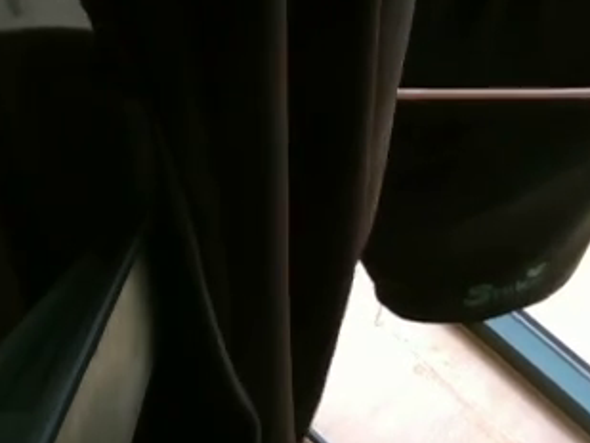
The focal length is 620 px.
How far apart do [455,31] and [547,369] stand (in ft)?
3.519

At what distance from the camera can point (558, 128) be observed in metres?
0.523

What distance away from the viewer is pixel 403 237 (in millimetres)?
621

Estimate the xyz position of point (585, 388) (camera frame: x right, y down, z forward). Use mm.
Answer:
(637, 366, 1288)

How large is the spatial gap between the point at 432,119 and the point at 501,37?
0.088m

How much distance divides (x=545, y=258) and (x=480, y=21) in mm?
312

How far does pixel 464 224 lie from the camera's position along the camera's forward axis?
600 mm

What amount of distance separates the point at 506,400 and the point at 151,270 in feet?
4.411

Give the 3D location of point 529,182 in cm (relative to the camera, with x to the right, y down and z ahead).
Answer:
(21.9, -3.7, 56.0)

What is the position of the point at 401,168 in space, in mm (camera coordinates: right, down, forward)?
(97, -48, 554)

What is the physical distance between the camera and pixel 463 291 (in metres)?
0.677

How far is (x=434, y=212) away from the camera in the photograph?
0.591 meters

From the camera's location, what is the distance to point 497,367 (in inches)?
53.75

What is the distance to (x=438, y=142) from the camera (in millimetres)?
533

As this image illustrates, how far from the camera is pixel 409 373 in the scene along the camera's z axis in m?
1.336

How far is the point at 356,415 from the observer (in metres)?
1.267
